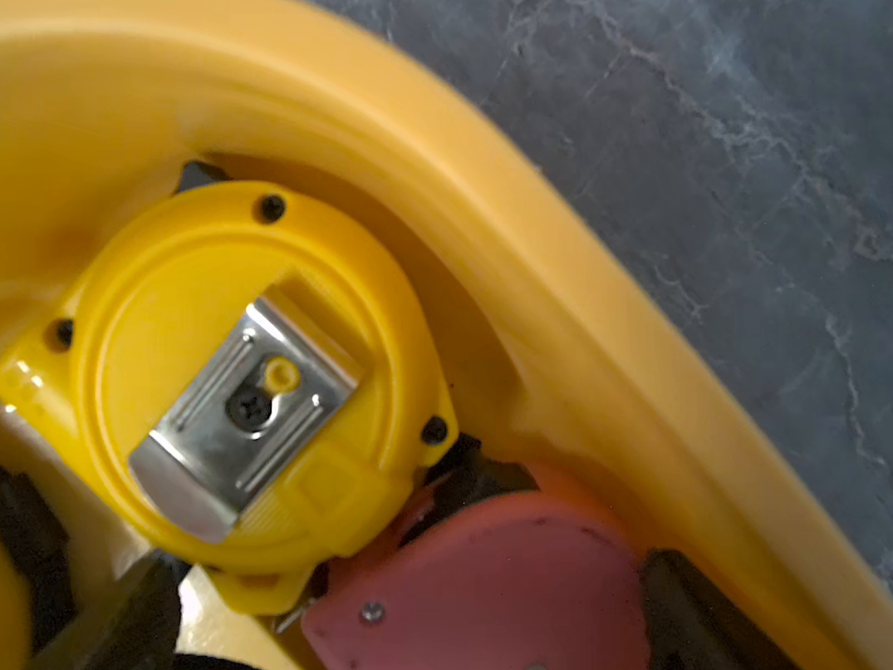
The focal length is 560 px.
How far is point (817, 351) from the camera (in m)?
0.12
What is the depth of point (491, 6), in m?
0.11
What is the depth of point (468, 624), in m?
0.09
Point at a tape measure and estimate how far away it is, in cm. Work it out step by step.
Pixel: (225, 377)
Edges: (105, 247), (396, 512)
Size in the image = sqrt((396 - 105)^2 + (512 - 247)^2) = 394 px
Actual size: about 5.7 cm
Depth = focal length * actual size / size in the image = 560 * 5.7 / 394 = 8.1 cm
